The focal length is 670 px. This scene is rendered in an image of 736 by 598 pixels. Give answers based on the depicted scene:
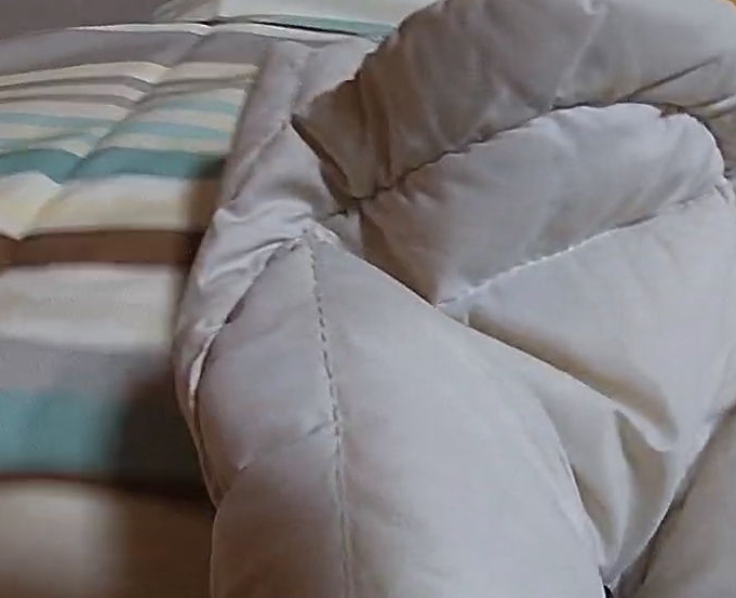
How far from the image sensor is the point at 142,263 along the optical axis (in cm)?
22.4

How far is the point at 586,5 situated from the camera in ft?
0.442

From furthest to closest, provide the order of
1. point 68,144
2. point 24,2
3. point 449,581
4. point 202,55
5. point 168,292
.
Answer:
point 24,2
point 202,55
point 68,144
point 168,292
point 449,581

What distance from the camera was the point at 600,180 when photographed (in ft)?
0.490

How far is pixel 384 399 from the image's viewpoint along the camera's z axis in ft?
0.304

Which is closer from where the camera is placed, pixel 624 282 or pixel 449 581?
pixel 449 581

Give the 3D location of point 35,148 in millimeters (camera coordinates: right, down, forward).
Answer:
(-149, -73, 270)

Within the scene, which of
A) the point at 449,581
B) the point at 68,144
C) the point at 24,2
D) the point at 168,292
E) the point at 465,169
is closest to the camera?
the point at 449,581

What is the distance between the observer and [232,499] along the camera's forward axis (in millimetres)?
88

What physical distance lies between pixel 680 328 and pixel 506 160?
0.063m

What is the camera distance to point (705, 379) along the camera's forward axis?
0.155m

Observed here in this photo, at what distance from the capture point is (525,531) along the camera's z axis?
0.082m

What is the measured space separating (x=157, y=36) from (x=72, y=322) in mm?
225

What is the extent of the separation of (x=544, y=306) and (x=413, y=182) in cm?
4.1

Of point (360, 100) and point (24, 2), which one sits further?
point (24, 2)

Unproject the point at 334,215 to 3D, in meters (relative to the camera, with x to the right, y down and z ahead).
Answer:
(-0.008, -0.020, 0.161)

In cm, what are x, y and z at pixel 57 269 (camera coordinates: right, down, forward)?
(-10.9, -1.5, 21.9)

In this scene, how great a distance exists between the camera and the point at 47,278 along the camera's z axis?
0.216 metres

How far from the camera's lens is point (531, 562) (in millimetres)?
79

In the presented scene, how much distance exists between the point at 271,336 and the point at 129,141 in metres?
0.206

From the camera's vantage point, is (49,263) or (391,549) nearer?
(391,549)

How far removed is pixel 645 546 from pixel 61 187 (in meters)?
0.245

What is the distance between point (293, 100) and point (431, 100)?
0.063 metres
